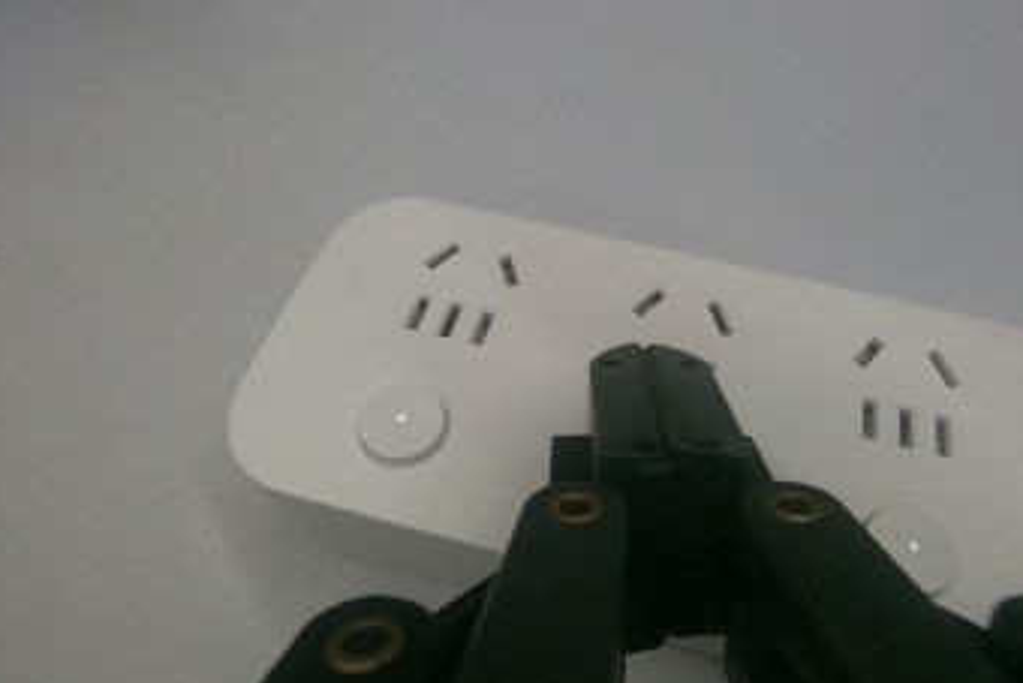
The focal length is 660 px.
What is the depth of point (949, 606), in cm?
10.1
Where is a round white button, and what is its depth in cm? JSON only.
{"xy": [401, 422], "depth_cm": 11.3}
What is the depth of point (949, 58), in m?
0.23
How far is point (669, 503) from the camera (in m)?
0.08
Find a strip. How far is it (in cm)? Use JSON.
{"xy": [777, 407], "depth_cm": 11.9}
